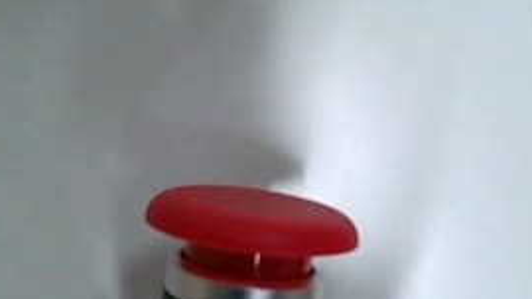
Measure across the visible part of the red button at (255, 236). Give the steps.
Physical size: about 3.6 cm
Edges: (153, 225), (352, 247)
Size in pixels = sqrt((352 - 153)^2 + (247 - 225)^2) = 200 px
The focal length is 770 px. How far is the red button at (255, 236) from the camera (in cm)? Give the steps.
Depth = focal length * physical size / size in pixels = 770 * 3.6 / 200 = 13.9 cm
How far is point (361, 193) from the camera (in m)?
0.20
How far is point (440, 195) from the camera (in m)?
0.20
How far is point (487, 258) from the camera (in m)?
0.21
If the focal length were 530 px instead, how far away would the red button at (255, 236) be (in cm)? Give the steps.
Depth = focal length * physical size / size in pixels = 530 * 3.6 / 200 = 9.5 cm
